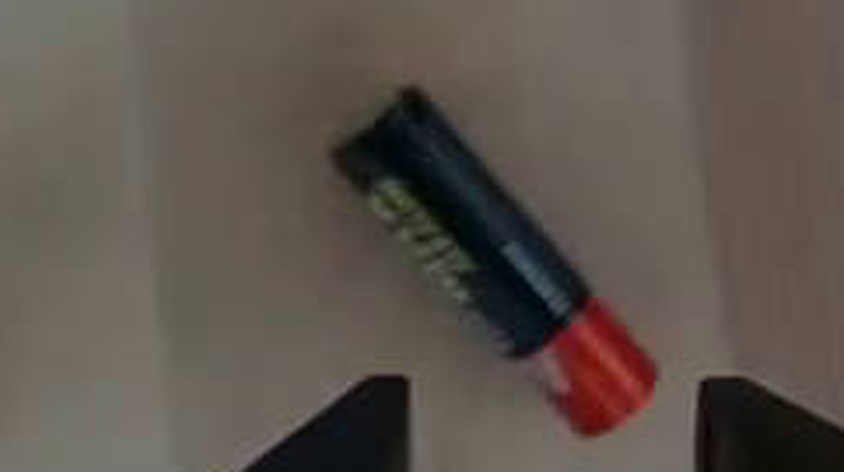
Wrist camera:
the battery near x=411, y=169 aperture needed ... 1.3 cm
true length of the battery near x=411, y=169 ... 4.7 cm
